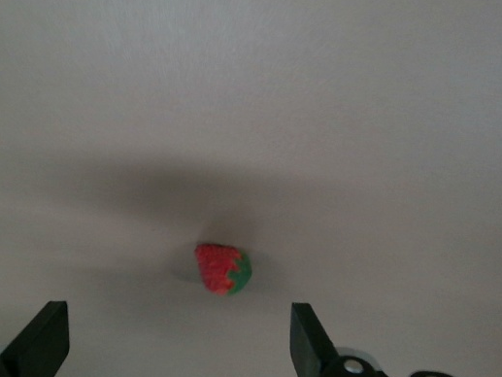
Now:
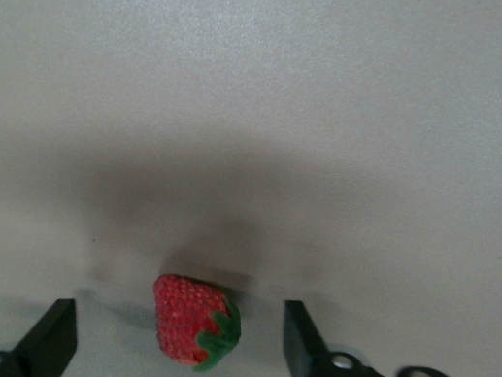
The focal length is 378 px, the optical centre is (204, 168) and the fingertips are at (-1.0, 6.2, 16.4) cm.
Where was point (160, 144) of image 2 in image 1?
[187, 162]
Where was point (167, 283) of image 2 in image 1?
[203, 248]
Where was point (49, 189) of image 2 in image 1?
[115, 196]
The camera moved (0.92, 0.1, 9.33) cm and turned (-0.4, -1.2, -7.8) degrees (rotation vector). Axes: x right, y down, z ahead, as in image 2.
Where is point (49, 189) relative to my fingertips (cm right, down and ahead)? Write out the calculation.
Same point in image 1: (115, 196)
Lens distortion: small
With the camera's turn undone = (115, 196) rotated by (0.4, 1.2, 7.8) degrees = (121, 181)
Shift in x = 121 - 49 = 72 px
Pixels from centre = 121 - 204 = -83 px
Depth = (focal length * move right - pixels from centre * move ahead) / shift = (378 * 0.92 - (-83) * 9.33) / 72 = (347.76 - (-774.39)) / 72 = 1122.15 / 72 = 15.6 cm
Right of the camera = (x - centre x) * depth / focal length = (49 - 204) * 15.6 / 378 = -6.4 cm
Down from the camera = (y - centre y) * depth / focal length = (189 - 168) * 15.6 / 378 = 0.9 cm
From the fingertips = (right, down, depth) - fingertips = (-6.4, 0.9, 15.6) - (-1.0, 6.2, 16.4) = (-5.4, -5.3, -0.8) cm
Would closing now pinch that exact spot? no
